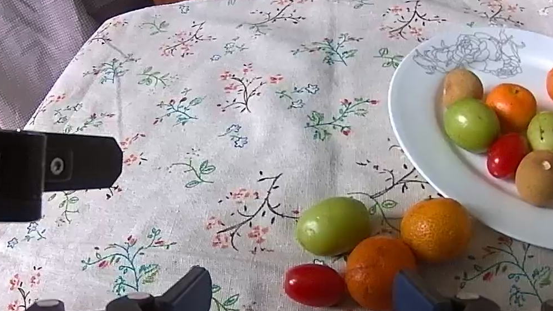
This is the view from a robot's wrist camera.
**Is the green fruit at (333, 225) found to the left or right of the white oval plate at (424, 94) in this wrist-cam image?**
left

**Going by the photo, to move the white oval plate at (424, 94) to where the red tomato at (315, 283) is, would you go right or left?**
left

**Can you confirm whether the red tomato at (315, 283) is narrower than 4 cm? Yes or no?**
yes

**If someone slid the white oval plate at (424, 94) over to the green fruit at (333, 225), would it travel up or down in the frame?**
down

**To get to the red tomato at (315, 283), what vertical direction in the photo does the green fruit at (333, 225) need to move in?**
down

